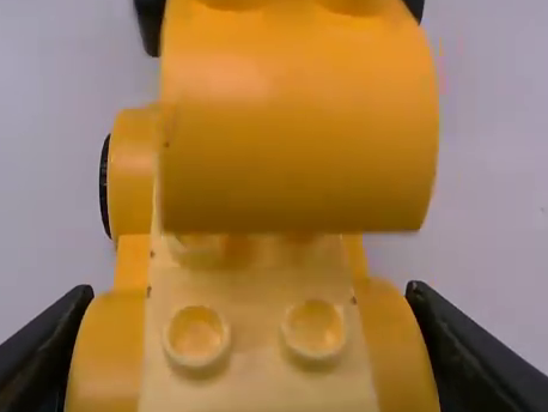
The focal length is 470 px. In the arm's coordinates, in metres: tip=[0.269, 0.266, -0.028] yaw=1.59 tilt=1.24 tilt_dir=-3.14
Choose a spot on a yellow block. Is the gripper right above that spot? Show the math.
Yellow block: at (299, 127)
Going straight down, the gripper lands at: (252, 310)
Gap right in the picture: about 0.003 m
Gap up in the picture: about -0.005 m (as if seen from straight overhead; perspective puts the point's pixel above the landing spot)
Picture right, in the arm's axes = (cos(yaw), sin(yaw)) = (cos(1.59), sin(1.59)) = (-0.019, 1.000)
Picture up, in the arm's axes = (-sin(yaw), cos(yaw)) = (-1.000, -0.019)
Move = gap right * picture right + gap up * picture up = 0.003 * (-0.019, 1.000) + (-0.005) * (-1.000, -0.019) = (0.005, 0.003) m
Target = tip + move = (0.269, 0.266) + (0.005, 0.003) = (0.274, 0.269) m
Distance to move = sqrt(0.005^2 + 0.003^2) = 0.006 m
Lined up (within 0.02 m)? 0.006 < 0.02, so yes
